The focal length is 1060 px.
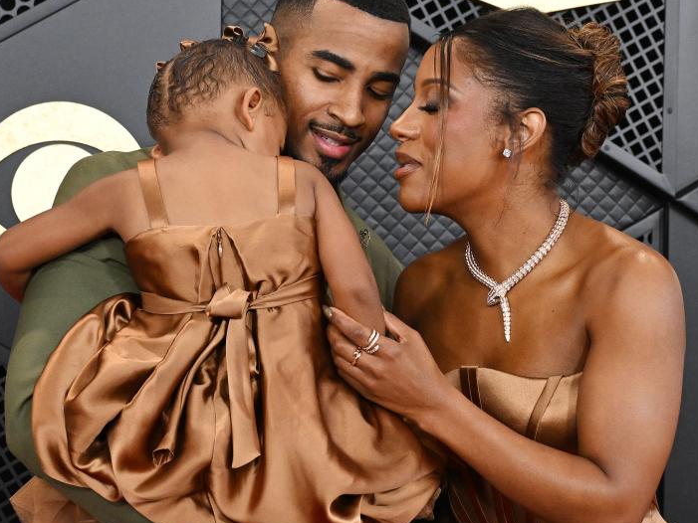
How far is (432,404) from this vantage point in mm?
1529

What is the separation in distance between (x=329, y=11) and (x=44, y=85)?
751 mm

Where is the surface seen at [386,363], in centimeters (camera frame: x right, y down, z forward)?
(5, 15, 152)

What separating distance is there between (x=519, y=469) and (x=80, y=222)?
0.73 metres

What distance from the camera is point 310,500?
1.43 metres

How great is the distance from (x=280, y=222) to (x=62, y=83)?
108cm

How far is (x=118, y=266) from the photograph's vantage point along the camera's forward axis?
1657 millimetres

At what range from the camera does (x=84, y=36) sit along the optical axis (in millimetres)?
2410

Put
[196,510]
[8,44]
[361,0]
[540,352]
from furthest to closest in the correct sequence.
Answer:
[8,44] → [361,0] → [540,352] → [196,510]

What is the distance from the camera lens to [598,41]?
5.81ft

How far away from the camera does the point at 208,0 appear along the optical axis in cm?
243

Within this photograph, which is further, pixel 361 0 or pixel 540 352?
pixel 361 0

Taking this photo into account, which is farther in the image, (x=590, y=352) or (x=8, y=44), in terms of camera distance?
(x=8, y=44)

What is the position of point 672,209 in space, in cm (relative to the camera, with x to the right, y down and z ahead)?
(81, -13, 264)

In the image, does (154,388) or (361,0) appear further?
(361,0)

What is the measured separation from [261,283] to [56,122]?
104cm

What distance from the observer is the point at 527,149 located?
1.76 meters

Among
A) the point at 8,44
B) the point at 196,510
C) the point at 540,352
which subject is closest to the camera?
the point at 196,510

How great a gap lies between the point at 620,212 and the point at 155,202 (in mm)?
1481

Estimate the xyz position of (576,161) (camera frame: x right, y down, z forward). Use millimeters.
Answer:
(390, -172, 1824)

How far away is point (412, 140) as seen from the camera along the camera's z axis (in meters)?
1.75

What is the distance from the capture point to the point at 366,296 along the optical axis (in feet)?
5.10

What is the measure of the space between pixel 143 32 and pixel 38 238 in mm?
976
